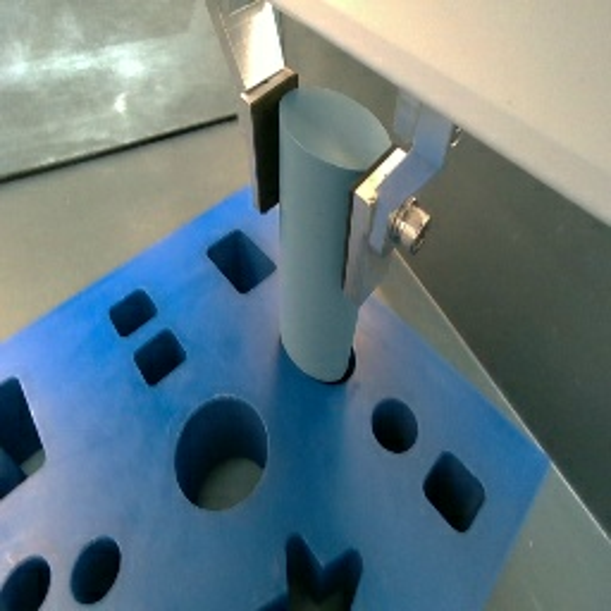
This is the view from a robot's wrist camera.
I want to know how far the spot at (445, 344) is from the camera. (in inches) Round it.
11 in

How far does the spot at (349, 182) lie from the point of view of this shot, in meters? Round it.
0.12 m

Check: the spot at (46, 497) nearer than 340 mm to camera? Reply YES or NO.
YES

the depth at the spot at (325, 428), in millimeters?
179 mm

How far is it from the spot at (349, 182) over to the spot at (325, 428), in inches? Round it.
4 in

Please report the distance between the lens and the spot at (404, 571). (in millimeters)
147 mm

